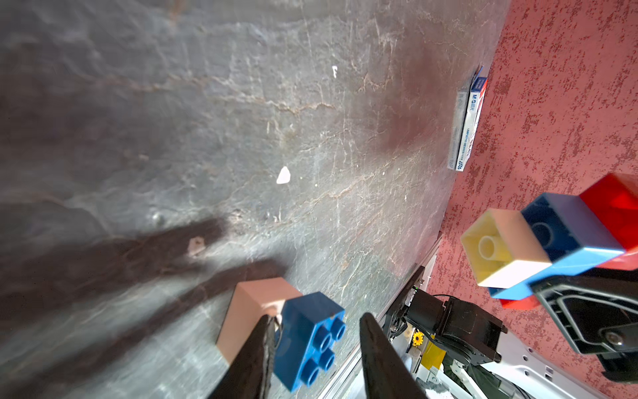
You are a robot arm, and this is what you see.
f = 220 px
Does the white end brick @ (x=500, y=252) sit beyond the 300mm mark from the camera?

Nope.

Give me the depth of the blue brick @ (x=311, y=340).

Approx. 102mm.

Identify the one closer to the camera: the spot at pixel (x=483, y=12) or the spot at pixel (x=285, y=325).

The spot at pixel (x=285, y=325).

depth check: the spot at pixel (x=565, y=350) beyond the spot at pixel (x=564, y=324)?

Yep.

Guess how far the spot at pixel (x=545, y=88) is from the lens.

Approx. 512mm.

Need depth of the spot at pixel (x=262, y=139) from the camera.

Approx. 97mm.

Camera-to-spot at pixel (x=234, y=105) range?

Approx. 84mm.

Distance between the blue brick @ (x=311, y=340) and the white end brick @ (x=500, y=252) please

Approx. 109mm.

